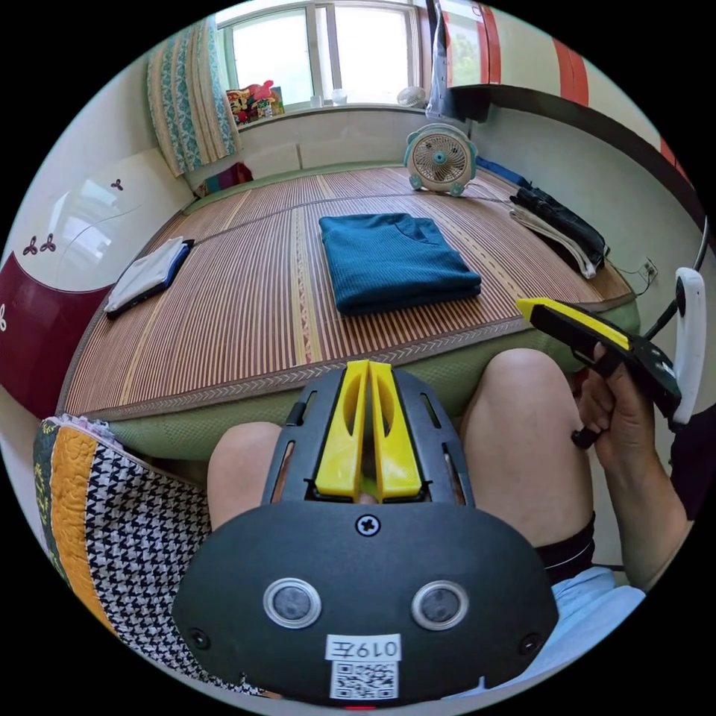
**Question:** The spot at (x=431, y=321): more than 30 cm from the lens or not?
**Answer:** Yep

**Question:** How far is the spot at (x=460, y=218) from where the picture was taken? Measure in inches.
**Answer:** Measured from the camera, the spot at (x=460, y=218) is 26.9 in away.

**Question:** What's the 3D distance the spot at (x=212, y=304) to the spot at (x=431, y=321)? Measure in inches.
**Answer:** The real-world distance between the spot at (x=212, y=304) and the spot at (x=431, y=321) is approximately 22.8 in.

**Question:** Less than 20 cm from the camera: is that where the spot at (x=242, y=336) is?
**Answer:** Nope

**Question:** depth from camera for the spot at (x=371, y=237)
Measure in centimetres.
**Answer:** The spot at (x=371, y=237) appears at a camera distance of 55.4 cm.

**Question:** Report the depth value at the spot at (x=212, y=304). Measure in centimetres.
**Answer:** The spot at (x=212, y=304) is at a depth of 48.6 cm.

